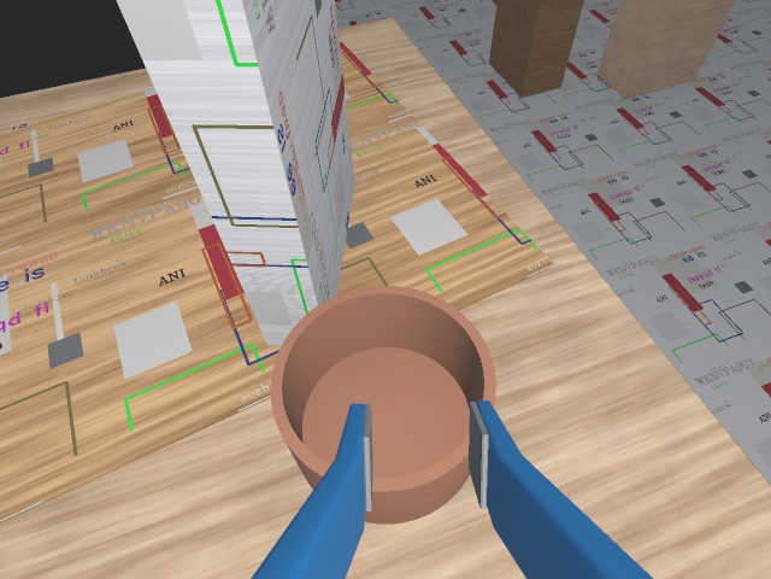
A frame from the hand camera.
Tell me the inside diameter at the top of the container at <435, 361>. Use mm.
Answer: 87 millimetres
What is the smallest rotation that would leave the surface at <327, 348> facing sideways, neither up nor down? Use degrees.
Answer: 0°
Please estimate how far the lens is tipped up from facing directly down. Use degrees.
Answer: 37°
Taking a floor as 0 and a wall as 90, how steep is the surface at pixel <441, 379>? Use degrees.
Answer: 0°
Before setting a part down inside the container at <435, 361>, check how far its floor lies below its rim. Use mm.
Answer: 51 millimetres
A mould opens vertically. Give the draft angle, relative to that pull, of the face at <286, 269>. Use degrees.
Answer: 0°
